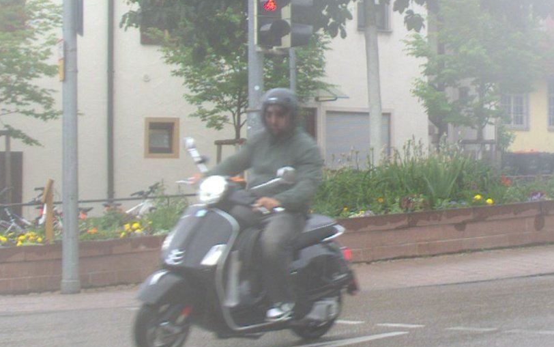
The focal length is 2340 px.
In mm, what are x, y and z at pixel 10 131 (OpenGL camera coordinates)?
(-4240, 666, -37402)

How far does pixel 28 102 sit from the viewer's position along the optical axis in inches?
1591

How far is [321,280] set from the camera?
14.6 meters

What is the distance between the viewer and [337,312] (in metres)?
14.6

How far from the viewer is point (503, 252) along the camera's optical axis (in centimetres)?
2396

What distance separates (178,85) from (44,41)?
248 centimetres

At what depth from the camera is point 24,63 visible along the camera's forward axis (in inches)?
1457

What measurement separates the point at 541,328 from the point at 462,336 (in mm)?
507

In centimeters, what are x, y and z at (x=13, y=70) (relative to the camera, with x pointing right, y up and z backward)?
(-451, 175, -4027)

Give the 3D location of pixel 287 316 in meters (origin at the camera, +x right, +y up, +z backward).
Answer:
(0.07, -0.88, -14.51)

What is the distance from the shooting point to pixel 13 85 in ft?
124

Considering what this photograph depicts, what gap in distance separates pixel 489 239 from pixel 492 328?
9271 millimetres

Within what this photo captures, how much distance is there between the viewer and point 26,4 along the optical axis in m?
38.4

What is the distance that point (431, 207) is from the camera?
82.7 feet

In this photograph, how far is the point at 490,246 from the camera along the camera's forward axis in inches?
951

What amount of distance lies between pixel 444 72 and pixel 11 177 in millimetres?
14819
